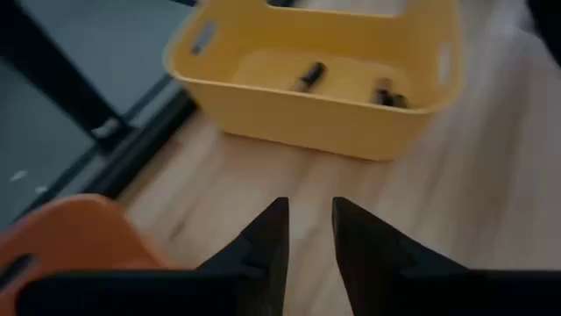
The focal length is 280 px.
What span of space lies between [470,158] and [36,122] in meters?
1.916

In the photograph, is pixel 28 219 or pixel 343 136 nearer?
pixel 28 219

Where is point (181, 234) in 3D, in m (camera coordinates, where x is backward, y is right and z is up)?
(-0.220, -0.078, -0.058)

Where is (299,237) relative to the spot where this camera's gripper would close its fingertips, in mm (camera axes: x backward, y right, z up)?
(-101, 2, -38)

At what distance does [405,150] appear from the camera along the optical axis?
218mm

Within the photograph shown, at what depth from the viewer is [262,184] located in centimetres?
23.6

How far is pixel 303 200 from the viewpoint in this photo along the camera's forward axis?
22.5 centimetres

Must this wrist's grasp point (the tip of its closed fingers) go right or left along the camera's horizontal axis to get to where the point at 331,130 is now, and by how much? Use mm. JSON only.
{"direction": "right", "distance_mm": 26}

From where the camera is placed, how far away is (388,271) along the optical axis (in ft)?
0.199

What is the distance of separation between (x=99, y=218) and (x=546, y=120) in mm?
348

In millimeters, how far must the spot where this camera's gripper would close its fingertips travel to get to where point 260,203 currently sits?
122

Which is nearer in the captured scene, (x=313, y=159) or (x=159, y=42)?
(x=313, y=159)

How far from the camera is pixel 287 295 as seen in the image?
0.191 metres

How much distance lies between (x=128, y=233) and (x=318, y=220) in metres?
0.129

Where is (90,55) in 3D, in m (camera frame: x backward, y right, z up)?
(-1.721, -1.174, 0.642)

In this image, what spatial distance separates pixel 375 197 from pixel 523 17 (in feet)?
0.941

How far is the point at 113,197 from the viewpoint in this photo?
238 millimetres

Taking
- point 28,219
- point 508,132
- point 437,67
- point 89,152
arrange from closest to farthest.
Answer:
point 28,219, point 437,67, point 508,132, point 89,152

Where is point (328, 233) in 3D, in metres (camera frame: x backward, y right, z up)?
(-0.210, 0.034, -0.054)

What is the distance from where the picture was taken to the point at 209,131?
0.887ft

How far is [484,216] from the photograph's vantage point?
205mm

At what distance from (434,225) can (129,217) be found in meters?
0.238

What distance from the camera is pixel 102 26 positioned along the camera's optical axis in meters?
1.879

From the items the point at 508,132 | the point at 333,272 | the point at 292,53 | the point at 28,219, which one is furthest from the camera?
the point at 292,53

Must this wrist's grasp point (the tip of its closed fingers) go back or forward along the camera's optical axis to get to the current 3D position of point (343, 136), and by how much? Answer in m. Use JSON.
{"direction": "forward", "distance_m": 0.101}

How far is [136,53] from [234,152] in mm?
1779

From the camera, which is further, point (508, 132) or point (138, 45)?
point (138, 45)
